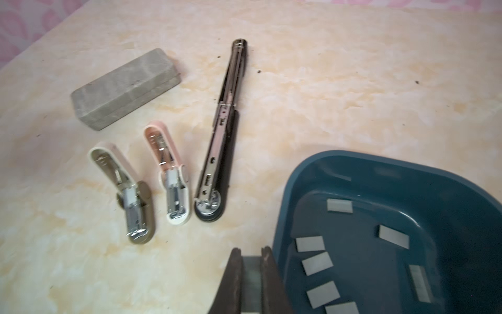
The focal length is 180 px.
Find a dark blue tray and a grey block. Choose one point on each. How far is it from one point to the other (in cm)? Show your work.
Dark blue tray: pixel (412, 197), depth ≈ 17.5 cm
Grey block: pixel (115, 94), depth ≈ 26.8 cm
Difference across the image ≈ 38.8 cm
Depth difference = 26.8 - 17.5 = 9.3 cm
Distance = √(difference across the image² + depth difference²) = √(38.8² + 9.3²) = 39.9 cm
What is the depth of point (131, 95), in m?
0.28
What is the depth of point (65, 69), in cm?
36.9
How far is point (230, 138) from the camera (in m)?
0.24
